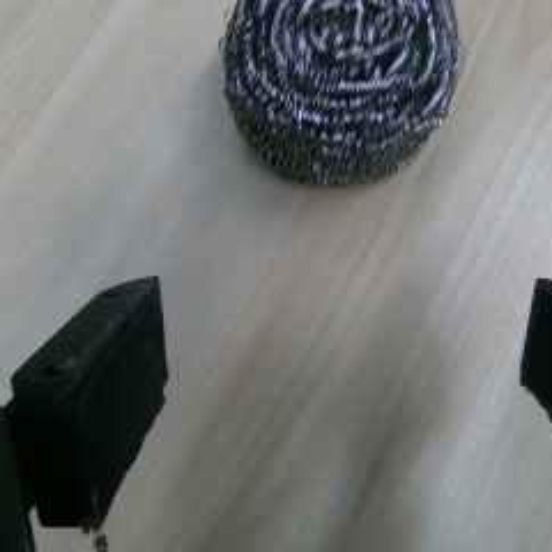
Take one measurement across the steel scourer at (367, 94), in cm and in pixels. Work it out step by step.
Actual span ≈ 5.2 cm
Opposite edges: (226, 94), (451, 94)
Apparent span = 451 - 226 = 225 px
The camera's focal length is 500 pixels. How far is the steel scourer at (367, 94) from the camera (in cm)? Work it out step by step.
Depth = focal length · actual span / apparent span = 500 · 5.2 / 225 = 11.6 cm
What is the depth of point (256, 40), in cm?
11.2
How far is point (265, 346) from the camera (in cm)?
13.9
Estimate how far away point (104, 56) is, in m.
0.151
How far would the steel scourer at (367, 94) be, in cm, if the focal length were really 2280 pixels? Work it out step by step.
Depth = focal length · actual span / apparent span = 2280 · 5.2 / 225 = 52.7 cm
